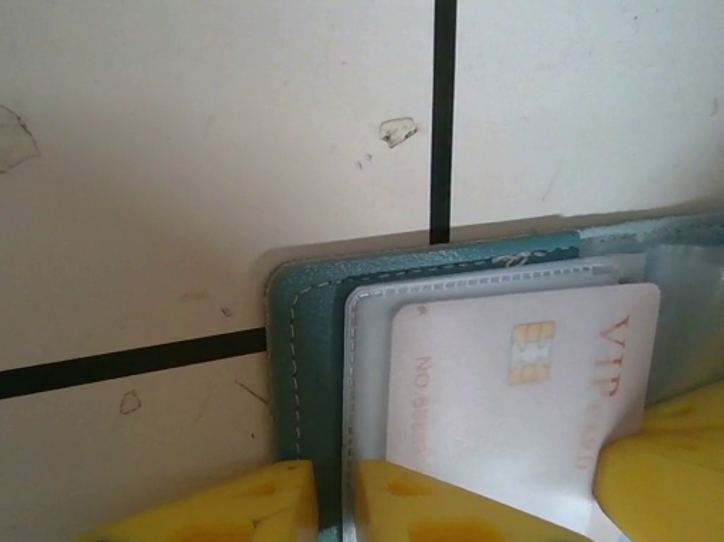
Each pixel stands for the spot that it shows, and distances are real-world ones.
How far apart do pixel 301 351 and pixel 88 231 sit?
0.115 feet

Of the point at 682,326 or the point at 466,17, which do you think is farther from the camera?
the point at 682,326

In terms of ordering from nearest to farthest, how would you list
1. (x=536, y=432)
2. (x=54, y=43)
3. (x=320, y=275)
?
(x=54, y=43)
(x=320, y=275)
(x=536, y=432)

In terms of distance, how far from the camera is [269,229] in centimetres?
8.1

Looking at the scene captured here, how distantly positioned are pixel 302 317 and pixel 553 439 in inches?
2.20

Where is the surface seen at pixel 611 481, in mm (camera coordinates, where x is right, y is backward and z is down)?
(48, -111, 41)

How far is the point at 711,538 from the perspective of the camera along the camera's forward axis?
94 mm

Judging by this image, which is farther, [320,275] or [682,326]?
[682,326]

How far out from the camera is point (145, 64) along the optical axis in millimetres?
69

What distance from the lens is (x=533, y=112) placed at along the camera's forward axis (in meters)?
0.097

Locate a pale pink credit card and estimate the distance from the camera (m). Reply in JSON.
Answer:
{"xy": [512, 391], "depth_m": 0.101}

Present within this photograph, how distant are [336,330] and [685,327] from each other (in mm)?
76

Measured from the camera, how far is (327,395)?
8.9 cm

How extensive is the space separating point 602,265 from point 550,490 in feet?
0.146

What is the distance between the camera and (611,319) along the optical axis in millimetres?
105

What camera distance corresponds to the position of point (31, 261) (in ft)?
0.224

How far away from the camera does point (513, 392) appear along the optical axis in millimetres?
101

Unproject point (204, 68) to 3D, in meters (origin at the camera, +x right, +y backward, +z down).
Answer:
(-0.021, -0.072, -0.027)
